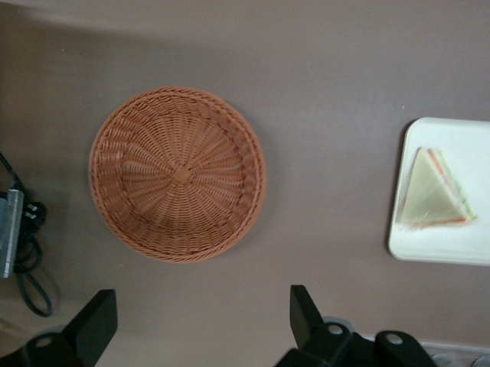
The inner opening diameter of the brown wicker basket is 27.5 cm.
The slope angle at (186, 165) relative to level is 3°.
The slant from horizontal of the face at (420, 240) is 1°.
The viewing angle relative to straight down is 9°.
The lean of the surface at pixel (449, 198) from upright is 90°.
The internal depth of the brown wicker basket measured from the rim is 4.4 cm.
